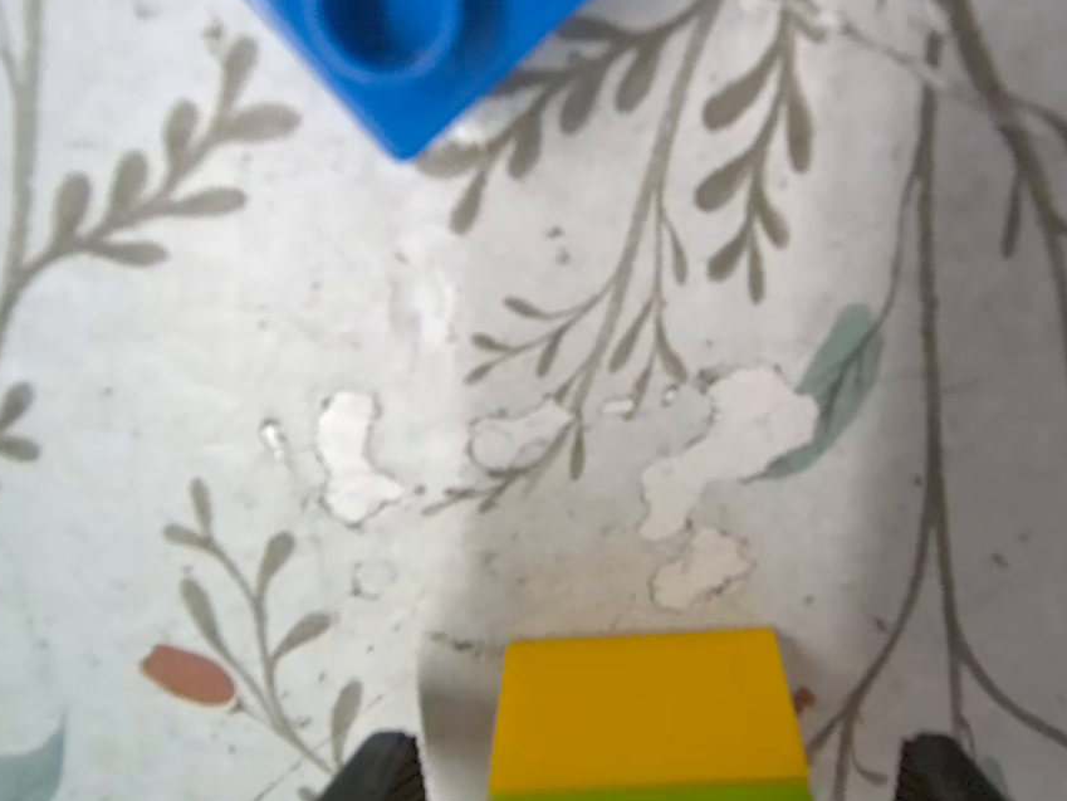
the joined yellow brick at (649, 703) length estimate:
3.2 cm.
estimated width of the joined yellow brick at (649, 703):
1.7 cm.
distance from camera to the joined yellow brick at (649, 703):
9.1 cm.
